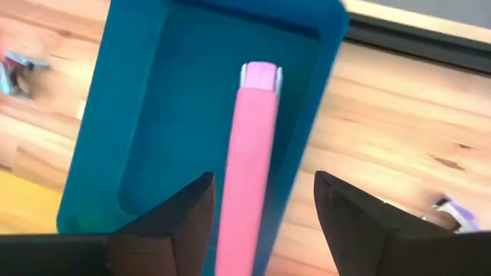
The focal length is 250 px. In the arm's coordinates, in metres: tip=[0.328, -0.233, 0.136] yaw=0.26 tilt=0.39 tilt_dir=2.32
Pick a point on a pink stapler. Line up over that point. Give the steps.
Pink stapler: at (261, 75)
Where the gripper would land: (280, 155)
Offset right in the image ≈ -0.014 m
Offset up in the image ≈ 0.070 m
Image right, in the arm's axes = (cos(yaw), sin(yaw)) = (cos(0.26), sin(0.26)) = (0.966, 0.257)
Image up, in the arm's axes = (-sin(yaw), cos(yaw)) = (-0.257, 0.966)
Move = offset right × image right + offset up × image up = -0.014 × (0.966, 0.257) + 0.070 × (-0.257, 0.966) = (-0.032, 0.064) m
Target = tip + move = (0.328, -0.233) + (-0.032, 0.064) = (0.296, -0.169) m
Distance to move = √((-0.032)² + 0.064²) = 0.072 m
Lined up before the move (within 0.02 m)? 0.072 ≥ 0.02, so no
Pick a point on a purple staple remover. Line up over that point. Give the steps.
Purple staple remover: at (447, 206)
Where the gripper would land: (280, 155)
Offset right in the image ≈ 0.144 m
Offset up in the image ≈ -0.040 m
Image right, in the arm's axes = (cos(yaw), sin(yaw)) = (cos(0.26), sin(0.26)) = (0.966, 0.257)
Image up, in the arm's axes = (-sin(yaw), cos(yaw)) = (-0.257, 0.966)
Move = offset right × image right + offset up × image up = 0.144 × (0.966, 0.257) + (-0.040) × (-0.257, 0.966) = (0.149, -0.002) m
Target = tip + move = (0.328, -0.233) + (0.149, -0.002) = (0.477, -0.235) m
Distance to move = √(0.149² + (-0.002)²) = 0.149 m
Lined up before the move (within 0.02 m)? 0.149 ≥ 0.02, so no
